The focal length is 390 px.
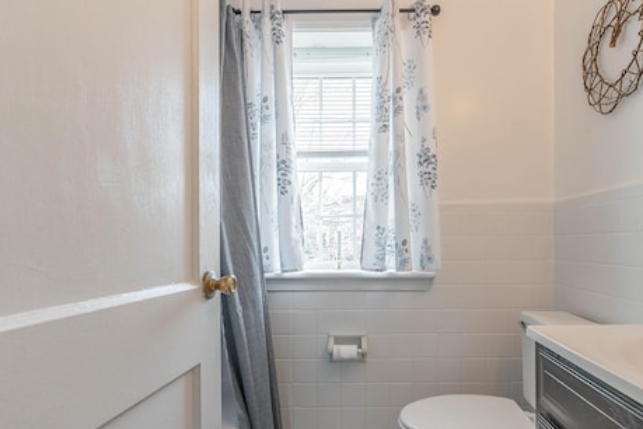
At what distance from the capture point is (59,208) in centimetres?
47

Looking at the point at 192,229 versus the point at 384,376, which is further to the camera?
the point at 384,376

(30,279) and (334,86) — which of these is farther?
(334,86)

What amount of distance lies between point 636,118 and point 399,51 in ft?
3.09

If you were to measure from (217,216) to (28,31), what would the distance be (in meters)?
0.50

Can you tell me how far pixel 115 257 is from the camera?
1.84 ft

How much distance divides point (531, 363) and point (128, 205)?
1431 millimetres

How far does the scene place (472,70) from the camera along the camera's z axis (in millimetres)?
1749

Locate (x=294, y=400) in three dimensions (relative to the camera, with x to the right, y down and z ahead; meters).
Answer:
(-0.12, 0.85, 1.73)

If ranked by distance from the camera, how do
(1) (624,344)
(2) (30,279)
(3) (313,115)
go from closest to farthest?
(2) (30,279), (1) (624,344), (3) (313,115)

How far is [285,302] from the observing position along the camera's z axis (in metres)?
1.76

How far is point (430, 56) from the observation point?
1.70 m

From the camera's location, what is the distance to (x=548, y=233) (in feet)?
5.45

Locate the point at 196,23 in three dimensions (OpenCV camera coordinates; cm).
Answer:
(-24, -38, 83)

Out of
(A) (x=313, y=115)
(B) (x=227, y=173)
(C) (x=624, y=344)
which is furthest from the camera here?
(A) (x=313, y=115)

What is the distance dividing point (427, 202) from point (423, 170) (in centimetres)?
14

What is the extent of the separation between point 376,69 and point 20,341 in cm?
163

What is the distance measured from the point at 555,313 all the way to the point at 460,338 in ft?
1.35

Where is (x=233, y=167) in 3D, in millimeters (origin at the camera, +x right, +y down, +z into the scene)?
(-328, -174, 1531)

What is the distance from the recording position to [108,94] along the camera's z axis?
0.56 meters

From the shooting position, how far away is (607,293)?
1.24 meters

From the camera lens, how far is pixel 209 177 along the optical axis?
0.86m

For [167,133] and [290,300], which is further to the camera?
[290,300]
